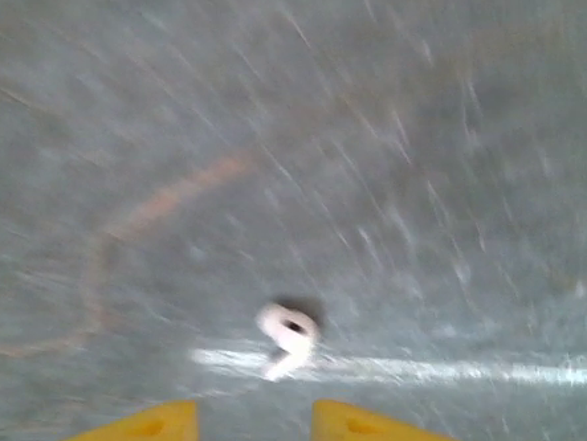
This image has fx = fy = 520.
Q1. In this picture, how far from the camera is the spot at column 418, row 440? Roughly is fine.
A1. 0.07 meters

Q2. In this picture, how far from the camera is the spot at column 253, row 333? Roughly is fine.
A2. 0.21 meters

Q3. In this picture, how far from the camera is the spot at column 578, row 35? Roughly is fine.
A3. 0.16 meters

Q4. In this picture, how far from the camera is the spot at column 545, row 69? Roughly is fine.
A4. 0.16 meters

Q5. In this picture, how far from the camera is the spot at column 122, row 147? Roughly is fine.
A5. 0.21 meters

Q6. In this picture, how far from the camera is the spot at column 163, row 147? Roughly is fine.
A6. 0.21 meters

